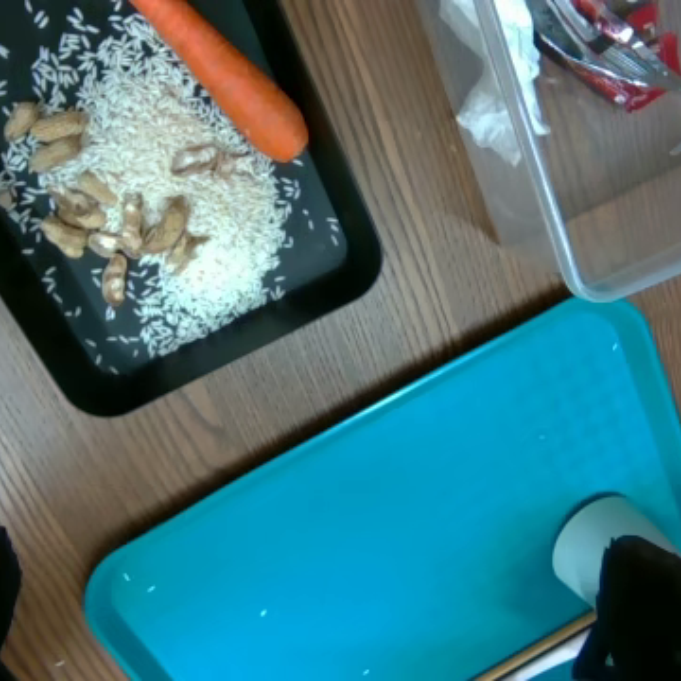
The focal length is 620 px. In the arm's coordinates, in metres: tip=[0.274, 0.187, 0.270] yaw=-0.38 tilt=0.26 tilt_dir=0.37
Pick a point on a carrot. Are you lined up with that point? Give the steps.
Carrot: pixel (252, 101)
Going straight down, the gripper lands at: (219, 272)
Gap right in the image: about 0.018 m
Gap up in the image: about 0.090 m
Image right, in the arm's axes = (cos(yaw), sin(yaw)) = (cos(-0.38), sin(-0.38)) = (0.929, -0.371)
Image up, in the arm's axes = (-sin(yaw), cos(yaw)) = (0.371, 0.929)
Move = gap right * image right + gap up * image up = 0.018 * (0.929, -0.371) + 0.090 * (0.371, 0.929) = (0.050, 0.077) m
Goal = tip + move = (0.274, 0.187) + (0.050, 0.077) = (0.324, 0.264) m
Distance to move = sqrt(0.050^2 + 0.077^2) = 0.092 m
Lined up (within 0.02 m)? 0.092 >= 0.02, so no
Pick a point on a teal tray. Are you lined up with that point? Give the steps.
Teal tray: pixel (356, 568)
Going straight down, the gripper lands at: (219, 272)
Gap right in the image: about 0.088 m
Gap up in the image: about -0.210 m
Image right, in the arm's axes = (cos(yaw), sin(yaw)) = (cos(-0.38), sin(-0.38)) = (0.929, -0.371)
Image up, in the arm's axes = (-sin(yaw), cos(yaw)) = (0.371, 0.929)
Move = gap right * image right + gap up * image up = 0.088 * (0.929, -0.371) + (-0.210) * (0.371, 0.929) = (0.004, -0.228) m
Goal = tip + move = (0.274, 0.187) + (0.004, -0.228) = (0.278, -0.041) m
Distance to move = sqrt(0.004^2 + (-0.228)^2) = 0.228 m
Lined up (within 0.02 m)? 0.228 >= 0.02, so no
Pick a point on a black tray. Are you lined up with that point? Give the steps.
Black tray: pixel (108, 375)
Going straight down, the gripper lands at: (219, 272)
Gap right in the image: about -0.066 m
Gap up in the image: about -0.060 m
Image right, in the arm's axes = (cos(yaw), sin(yaw)) = (cos(-0.38), sin(-0.38)) = (0.929, -0.371)
Image up, in the arm's axes = (-sin(yaw), cos(yaw)) = (0.371, 0.929)
Move = gap right * image right + gap up * image up = -0.066 * (0.929, -0.371) + (-0.060) * (0.371, 0.929) = (-0.084, -0.031) m
Goal = tip + move = (0.274, 0.187) + (-0.084, -0.031) = (0.190, 0.156) m
Distance to move = sqrt((-0.084)^2 + (-0.031)^2) = 0.090 m
Lined up (within 0.02 m)? 0.090 >= 0.02, so no
